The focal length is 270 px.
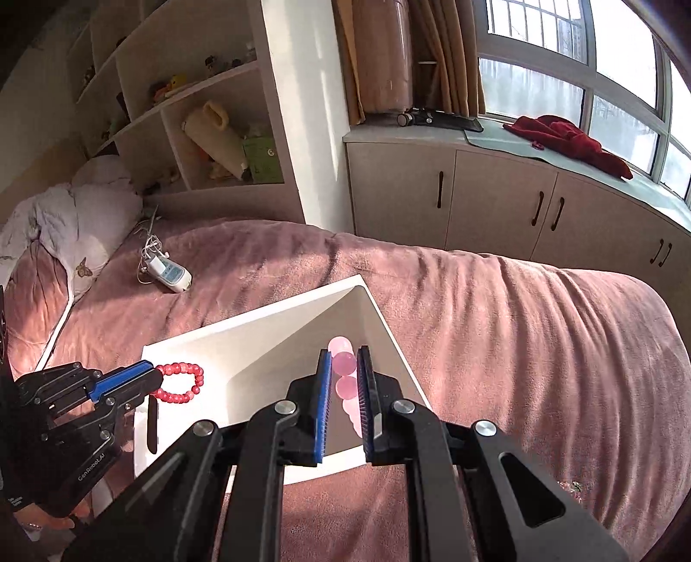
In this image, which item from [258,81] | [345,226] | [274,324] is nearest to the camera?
[274,324]

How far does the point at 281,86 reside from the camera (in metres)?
0.41

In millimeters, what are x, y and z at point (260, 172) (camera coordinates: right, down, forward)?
(-199, -270, 561)

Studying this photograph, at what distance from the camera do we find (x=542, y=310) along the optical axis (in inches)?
12.44

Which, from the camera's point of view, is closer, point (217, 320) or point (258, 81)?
point (217, 320)

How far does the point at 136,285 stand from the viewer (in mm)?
499

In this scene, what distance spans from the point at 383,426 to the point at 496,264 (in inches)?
17.23

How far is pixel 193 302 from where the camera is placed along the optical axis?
0.43m

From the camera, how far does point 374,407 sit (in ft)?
0.25

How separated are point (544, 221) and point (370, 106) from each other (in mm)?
744

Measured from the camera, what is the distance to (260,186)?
22.99 inches

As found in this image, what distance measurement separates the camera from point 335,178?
2.543 ft

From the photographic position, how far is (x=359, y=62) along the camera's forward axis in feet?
2.19

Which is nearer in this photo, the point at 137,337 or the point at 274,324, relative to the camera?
the point at 274,324

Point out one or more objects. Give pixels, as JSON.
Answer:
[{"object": "pink bead bracelet", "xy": [346, 376]}]

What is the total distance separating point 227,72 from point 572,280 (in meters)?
0.79

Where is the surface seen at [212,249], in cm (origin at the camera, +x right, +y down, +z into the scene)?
(-29.1, -8.4, 52.9)

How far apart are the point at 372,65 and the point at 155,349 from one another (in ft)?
3.29
